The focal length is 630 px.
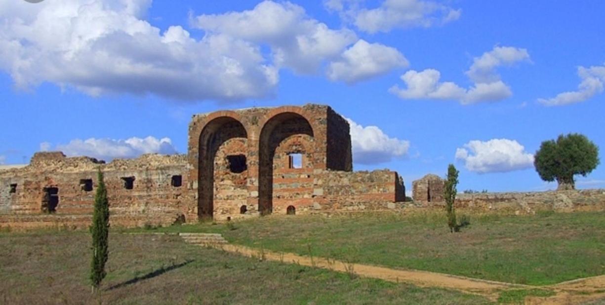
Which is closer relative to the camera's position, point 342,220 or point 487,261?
point 487,261

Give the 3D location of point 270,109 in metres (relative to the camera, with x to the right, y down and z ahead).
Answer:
(-1.58, -2.10, 31.19)

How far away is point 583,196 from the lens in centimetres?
2550

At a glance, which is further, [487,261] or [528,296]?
[487,261]

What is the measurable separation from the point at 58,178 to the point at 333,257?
2251cm

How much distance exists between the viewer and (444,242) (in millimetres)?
19391

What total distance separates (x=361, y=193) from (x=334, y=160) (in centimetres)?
336

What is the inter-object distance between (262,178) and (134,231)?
23.0 ft

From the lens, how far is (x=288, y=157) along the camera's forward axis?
3173cm

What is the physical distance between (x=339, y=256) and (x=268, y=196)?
537 inches

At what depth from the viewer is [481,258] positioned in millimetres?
16438

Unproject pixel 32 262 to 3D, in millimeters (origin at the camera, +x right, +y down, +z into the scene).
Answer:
(-8553, 3501, 20094)

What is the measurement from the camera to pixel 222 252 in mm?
19859

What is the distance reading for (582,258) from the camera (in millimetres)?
15977

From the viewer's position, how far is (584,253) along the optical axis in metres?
16.5

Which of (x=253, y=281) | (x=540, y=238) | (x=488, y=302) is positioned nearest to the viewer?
(x=488, y=302)

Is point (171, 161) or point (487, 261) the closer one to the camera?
point (487, 261)

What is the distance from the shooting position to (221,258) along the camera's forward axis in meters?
18.7

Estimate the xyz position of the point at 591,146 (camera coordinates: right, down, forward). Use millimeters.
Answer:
(21285, -418, 46594)

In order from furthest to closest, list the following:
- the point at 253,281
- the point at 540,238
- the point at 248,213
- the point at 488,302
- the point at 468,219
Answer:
the point at 248,213, the point at 468,219, the point at 540,238, the point at 253,281, the point at 488,302

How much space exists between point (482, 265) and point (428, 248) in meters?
2.94

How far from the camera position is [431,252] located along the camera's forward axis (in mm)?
17875

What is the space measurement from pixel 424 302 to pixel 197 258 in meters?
8.89
